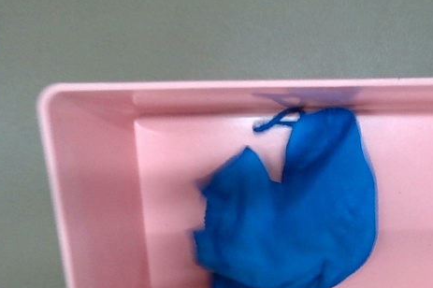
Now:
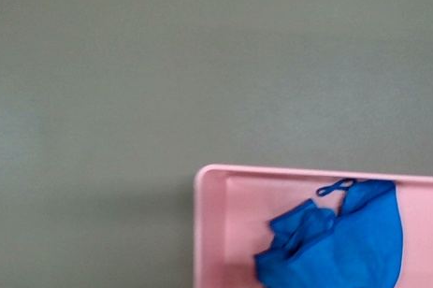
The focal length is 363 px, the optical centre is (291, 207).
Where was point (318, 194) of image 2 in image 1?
[254, 130]
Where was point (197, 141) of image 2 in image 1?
[89, 72]
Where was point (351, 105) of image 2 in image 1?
[292, 4]
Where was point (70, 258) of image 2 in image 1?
out of view
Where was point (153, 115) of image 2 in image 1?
[23, 39]
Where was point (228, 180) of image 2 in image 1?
[136, 125]
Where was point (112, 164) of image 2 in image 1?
out of view
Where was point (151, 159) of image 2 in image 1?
[31, 101]
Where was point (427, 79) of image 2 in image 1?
out of view
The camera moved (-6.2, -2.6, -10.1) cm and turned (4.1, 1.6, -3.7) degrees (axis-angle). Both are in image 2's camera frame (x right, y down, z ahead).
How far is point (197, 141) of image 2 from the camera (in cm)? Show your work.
In image 1: (89, 72)
Lens distortion: small
Without the rotation = (89, 72) rotated by (-4.1, -1.6, 3.7) degrees = (89, 86)
Parallax in x = 89 - 197 = -108 px
Pixels from centre = 89 - 291 = -202 px
Depth = (focal length * move right - pixels from centre * move ahead) / parallax = (363 * (-6.2) - (-202) * (-10.1)) / (-108) = (-2250.6 - 2040.2) / (-108) = -4290.8 / (-108) = 39.7 cm
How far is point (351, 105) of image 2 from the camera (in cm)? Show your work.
In image 1: (292, 4)
Lens distortion: small
Without the rotation = (292, 4) rotated by (-4.1, -1.6, 3.7) degrees = (294, 37)
Parallax in y = 37 - 105 = -68 px
Pixels from centre = 37 - 207 = -170 px
Depth = (focal length * move down - pixels from centre * move ahead) / parallax = (363 * (-2.6) - (-170) * (-10.1)) / (-68) = (-943.8 - 1717) / (-68) = -2660.8 / (-68) = 39.1 cm
